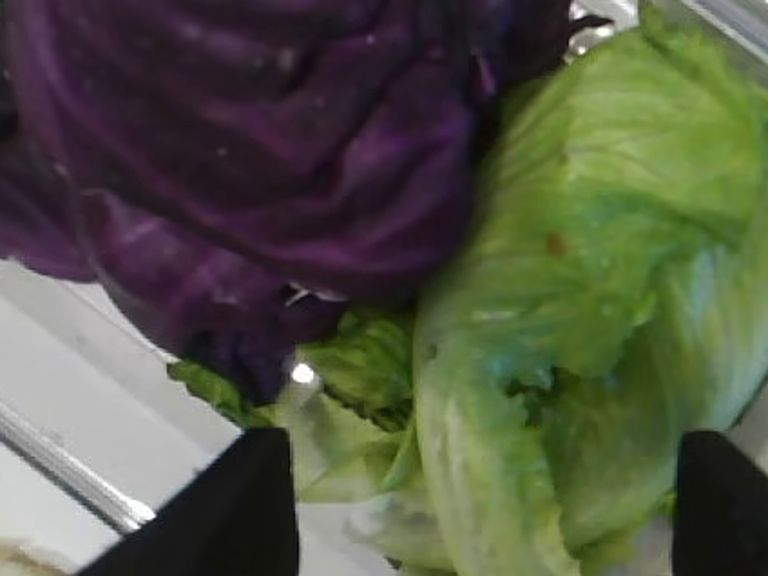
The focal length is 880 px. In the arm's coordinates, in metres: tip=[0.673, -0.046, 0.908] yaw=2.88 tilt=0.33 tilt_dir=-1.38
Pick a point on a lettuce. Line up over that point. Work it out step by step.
Lettuce: at (645, 249)
Where the gripper would land: (520, 409)
Gap right in the picture ≈ 0.023 m
Gap up in the picture ≈ 0.032 m
Picture right, in the arm's axes = (cos(yaw), sin(yaw)) = (cos(2.88), sin(2.88)) = (-0.966, 0.259)
Picture up, in the arm's axes = (-sin(yaw), cos(yaw)) = (-0.259, -0.966)
Move = gap right × picture right + gap up × picture up = 0.023 × (-0.966, 0.259) + 0.032 × (-0.259, -0.966) = (-0.031, -0.025) m
New position = tip + move = (0.673, -0.046) + (-0.031, -0.025) = (0.642, -0.071) m
Length of the move = √((-0.031)² + (-0.025)²) = 0.040 m
Already lined up (within 0.02 m)? 0.040 ≥ 0.02, so no
